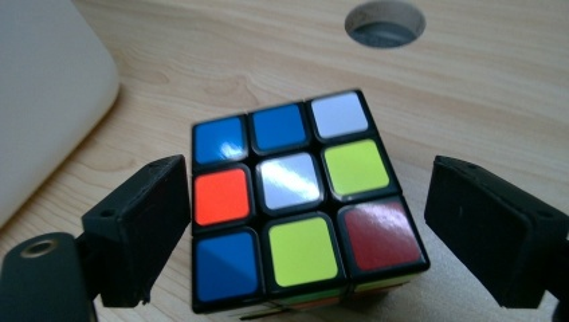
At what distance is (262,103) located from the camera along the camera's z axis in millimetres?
168

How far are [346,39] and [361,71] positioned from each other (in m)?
0.030

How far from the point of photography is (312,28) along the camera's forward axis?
0.195 m

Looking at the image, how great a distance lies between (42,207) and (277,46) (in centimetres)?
16.4

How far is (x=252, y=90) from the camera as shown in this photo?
0.573 ft

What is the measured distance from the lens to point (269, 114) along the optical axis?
9.3cm

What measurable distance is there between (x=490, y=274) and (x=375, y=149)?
4.1 centimetres

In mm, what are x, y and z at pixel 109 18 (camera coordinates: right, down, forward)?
(-144, -118, 239)

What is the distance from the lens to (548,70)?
152 mm

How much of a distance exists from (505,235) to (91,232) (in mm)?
90

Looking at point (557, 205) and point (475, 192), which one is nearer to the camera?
point (475, 192)

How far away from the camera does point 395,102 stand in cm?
15.6

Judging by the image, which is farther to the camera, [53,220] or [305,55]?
[305,55]

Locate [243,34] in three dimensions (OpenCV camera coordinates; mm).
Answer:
(-28, -88, 203)

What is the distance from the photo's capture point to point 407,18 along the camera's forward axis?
19.6 centimetres

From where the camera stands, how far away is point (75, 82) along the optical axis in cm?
14.6

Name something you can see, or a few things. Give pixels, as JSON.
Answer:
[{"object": "cube", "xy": [295, 201]}]

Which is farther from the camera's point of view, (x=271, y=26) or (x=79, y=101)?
(x=271, y=26)
